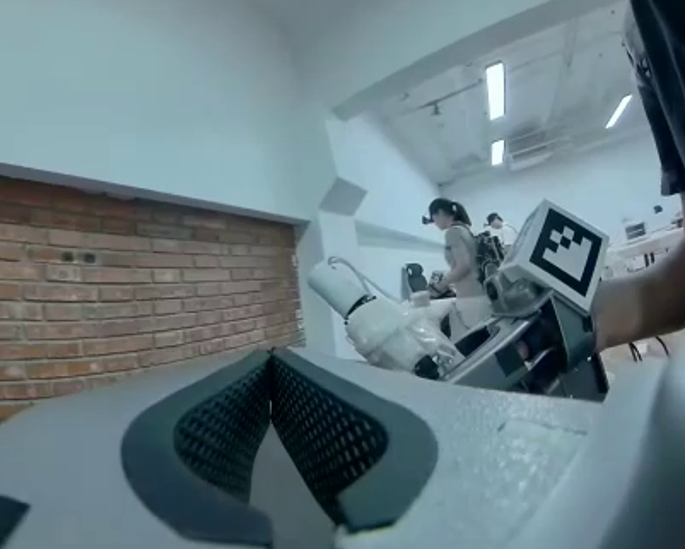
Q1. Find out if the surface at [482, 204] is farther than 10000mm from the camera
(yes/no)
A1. No

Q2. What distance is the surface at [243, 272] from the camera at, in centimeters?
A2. Roughly 117.7cm

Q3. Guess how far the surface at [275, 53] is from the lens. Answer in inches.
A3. Roughly 56.0in

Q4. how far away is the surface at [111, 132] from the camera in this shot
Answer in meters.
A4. Roughly 0.539m

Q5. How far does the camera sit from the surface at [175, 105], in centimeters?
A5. Roughly 75.0cm

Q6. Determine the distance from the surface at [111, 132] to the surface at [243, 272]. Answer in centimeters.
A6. Roughly 83.2cm

